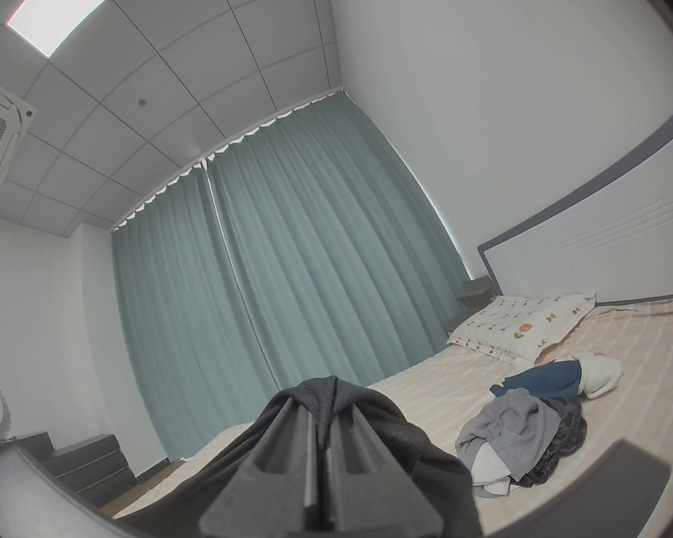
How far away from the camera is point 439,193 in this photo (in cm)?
149.2

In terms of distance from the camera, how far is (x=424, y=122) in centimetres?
121.8

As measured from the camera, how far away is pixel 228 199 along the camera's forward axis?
184.2 centimetres

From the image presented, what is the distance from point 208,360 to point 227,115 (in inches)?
89.99

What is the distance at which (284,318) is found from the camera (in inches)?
63.76

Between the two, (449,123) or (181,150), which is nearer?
(449,123)

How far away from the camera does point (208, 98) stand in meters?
1.424

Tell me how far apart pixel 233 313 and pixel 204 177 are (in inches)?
57.44

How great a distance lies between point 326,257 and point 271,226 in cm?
54.3

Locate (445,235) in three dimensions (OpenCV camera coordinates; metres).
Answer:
(0.858, -0.263, 1.631)

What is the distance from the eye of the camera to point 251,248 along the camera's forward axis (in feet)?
5.705

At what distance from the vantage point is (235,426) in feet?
3.831

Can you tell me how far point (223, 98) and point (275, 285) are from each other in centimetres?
175.2

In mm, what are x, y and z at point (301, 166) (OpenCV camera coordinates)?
(-297, -923, 1839)

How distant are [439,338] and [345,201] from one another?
1282 mm

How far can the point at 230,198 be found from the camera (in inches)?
72.61

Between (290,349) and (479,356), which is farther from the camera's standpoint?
(290,349)

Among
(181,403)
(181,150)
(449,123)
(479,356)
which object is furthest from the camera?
(181,150)

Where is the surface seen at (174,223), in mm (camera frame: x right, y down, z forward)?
(-1642, -482, 1863)

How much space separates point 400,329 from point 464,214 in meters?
0.907

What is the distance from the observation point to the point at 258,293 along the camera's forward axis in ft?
5.469

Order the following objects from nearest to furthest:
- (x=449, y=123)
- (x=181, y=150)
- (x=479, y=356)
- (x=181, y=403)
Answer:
(x=479, y=356) → (x=449, y=123) → (x=181, y=403) → (x=181, y=150)

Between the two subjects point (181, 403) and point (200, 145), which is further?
point (200, 145)
